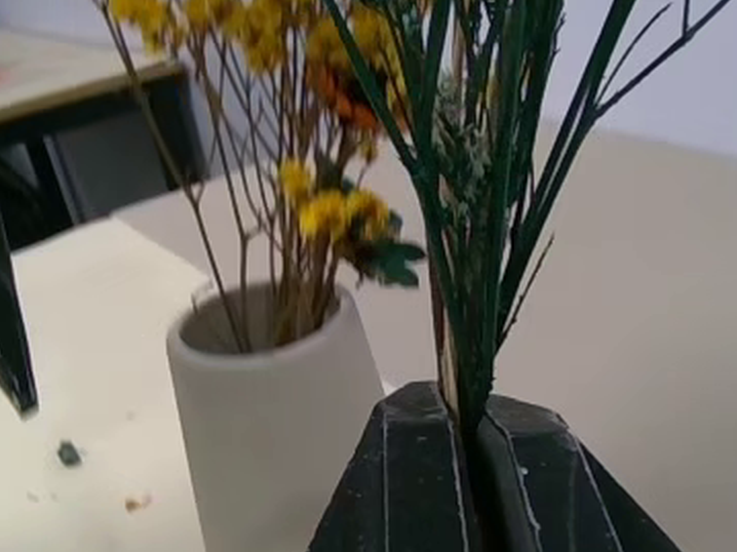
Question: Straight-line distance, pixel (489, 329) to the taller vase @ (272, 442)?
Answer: 5.9 in

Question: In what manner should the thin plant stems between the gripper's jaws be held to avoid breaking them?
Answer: Gently

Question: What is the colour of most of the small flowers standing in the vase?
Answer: Yellow

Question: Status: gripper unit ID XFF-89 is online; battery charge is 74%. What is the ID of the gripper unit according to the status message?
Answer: XFF-89

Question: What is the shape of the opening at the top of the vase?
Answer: The opening of the vase is round.

